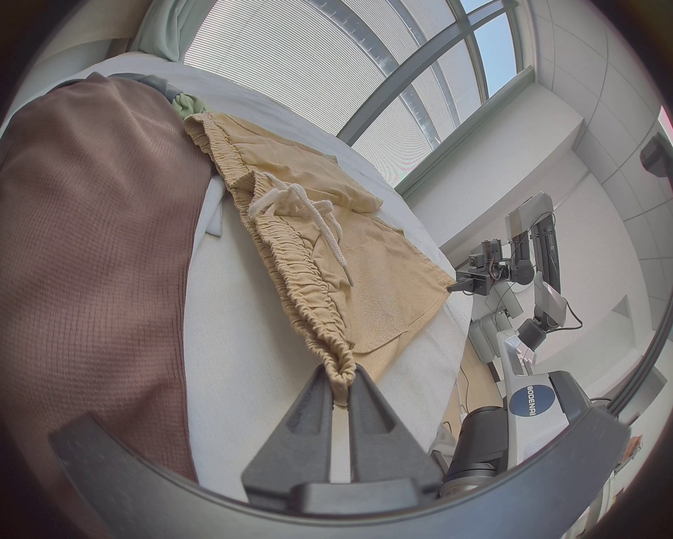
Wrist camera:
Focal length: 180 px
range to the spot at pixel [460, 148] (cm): 157.1
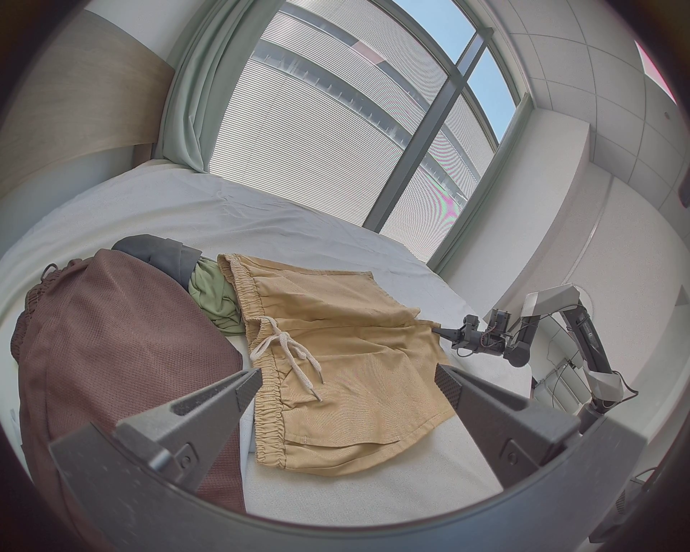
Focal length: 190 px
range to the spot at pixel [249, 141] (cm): 83.8
